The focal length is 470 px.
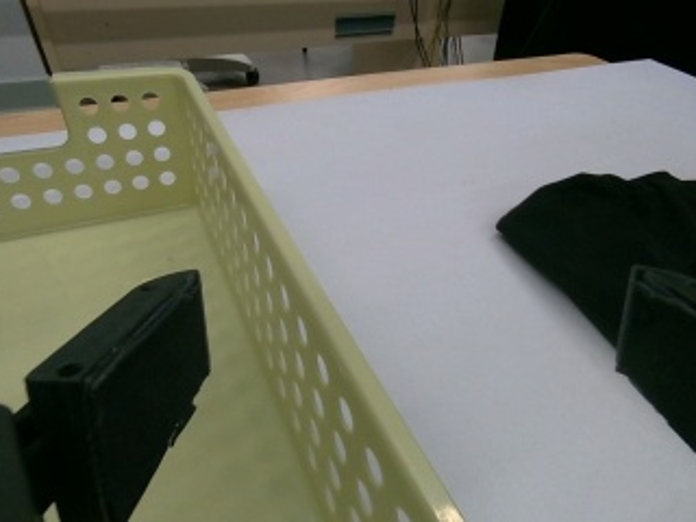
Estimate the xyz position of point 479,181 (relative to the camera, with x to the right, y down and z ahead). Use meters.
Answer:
(0.097, -0.059, 0.345)

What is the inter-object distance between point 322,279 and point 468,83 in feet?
1.139

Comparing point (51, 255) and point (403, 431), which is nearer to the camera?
point (403, 431)

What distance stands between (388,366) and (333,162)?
0.187 metres

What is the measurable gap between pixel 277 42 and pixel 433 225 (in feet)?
4.340

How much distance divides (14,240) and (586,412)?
0.995 feet

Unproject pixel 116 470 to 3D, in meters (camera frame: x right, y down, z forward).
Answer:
(-0.032, 0.029, 0.065)

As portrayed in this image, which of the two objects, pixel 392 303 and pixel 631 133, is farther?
pixel 631 133

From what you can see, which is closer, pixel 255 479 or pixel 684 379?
pixel 684 379

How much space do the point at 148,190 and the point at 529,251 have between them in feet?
0.740

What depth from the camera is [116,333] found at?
70mm

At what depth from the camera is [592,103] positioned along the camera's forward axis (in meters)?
0.481

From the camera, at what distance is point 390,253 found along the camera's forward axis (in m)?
0.276

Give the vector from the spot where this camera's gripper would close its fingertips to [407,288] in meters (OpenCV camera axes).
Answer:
(0.019, 0.008, 0.142)

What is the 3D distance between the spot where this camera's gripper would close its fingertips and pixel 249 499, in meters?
0.105

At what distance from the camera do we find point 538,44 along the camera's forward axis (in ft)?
4.526

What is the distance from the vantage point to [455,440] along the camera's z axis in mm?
188

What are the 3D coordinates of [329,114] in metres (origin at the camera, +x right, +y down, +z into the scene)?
(-0.016, -0.130, 0.418)

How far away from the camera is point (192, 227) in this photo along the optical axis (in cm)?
27.9

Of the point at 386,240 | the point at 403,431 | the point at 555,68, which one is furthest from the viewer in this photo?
the point at 555,68

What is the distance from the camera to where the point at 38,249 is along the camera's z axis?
258 millimetres

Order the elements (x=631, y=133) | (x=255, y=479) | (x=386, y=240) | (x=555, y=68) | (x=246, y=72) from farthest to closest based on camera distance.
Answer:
(x=246, y=72)
(x=555, y=68)
(x=631, y=133)
(x=386, y=240)
(x=255, y=479)

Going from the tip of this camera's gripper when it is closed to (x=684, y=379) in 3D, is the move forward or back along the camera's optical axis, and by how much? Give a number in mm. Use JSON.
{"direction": "back", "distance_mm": 39}

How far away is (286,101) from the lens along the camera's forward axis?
0.476 meters

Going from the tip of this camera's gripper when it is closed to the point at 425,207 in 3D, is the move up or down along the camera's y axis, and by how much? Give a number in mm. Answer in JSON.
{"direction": "up", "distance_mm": 42}

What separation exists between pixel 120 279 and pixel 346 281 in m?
0.117

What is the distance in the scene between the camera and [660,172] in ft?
1.049
